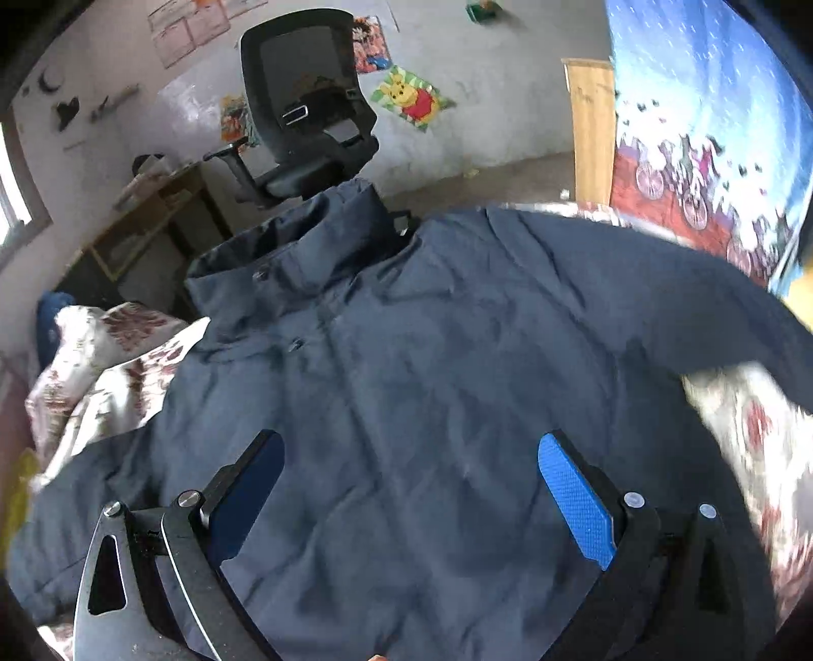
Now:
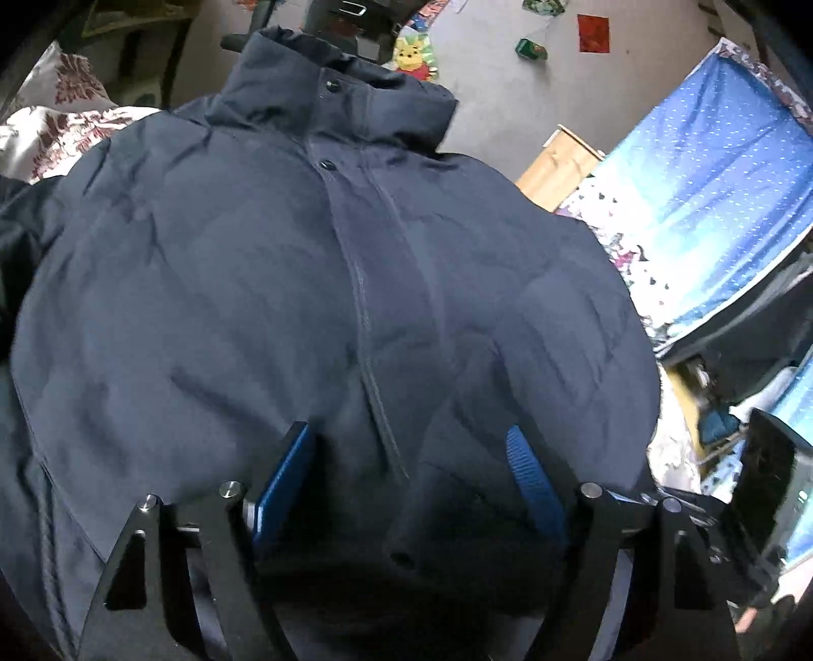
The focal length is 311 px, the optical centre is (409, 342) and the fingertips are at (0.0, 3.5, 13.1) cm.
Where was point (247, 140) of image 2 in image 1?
[235, 364]
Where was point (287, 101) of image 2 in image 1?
[244, 308]
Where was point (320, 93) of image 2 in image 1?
[257, 287]
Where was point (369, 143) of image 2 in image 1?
[323, 291]
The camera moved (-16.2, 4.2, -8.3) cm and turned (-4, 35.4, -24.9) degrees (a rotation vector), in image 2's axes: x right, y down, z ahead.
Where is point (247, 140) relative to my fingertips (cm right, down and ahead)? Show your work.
Same point in image 1: (235, 364)
Lens distortion: too large to triangulate
Depth ≈ 17.7 cm
Right of the camera ≈ -12.4 cm
Down from the camera ≈ -15.4 cm
From the fingertips = (right, down, depth) - fingertips = (-12.4, -15.4, 17.7) - (0.0, 3.5, 13.1) = (-12.4, -18.9, 4.6) cm
Is that point where the fingertips would close? no
